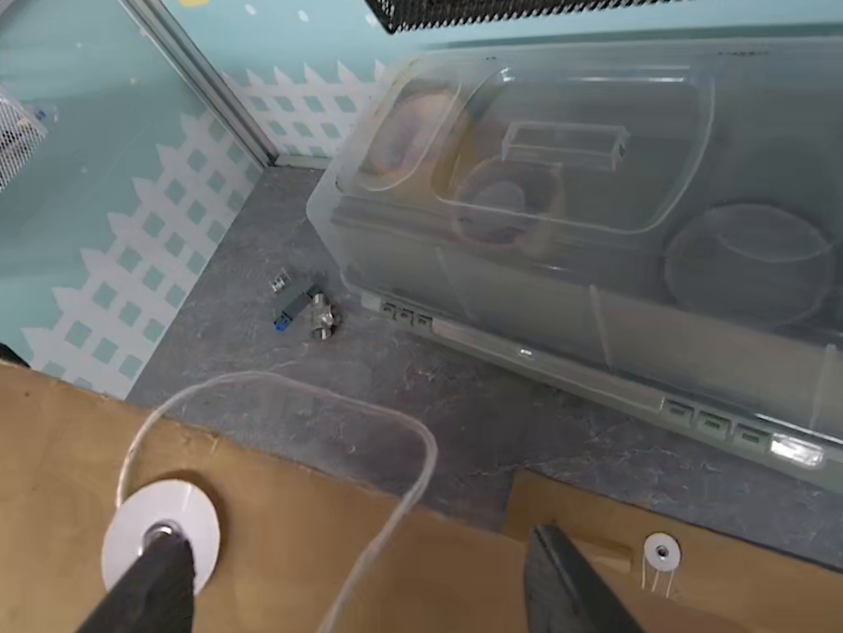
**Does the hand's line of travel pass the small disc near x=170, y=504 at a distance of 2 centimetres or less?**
nope

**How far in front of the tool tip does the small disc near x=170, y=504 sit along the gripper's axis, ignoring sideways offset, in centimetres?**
approximately 2.3 centimetres

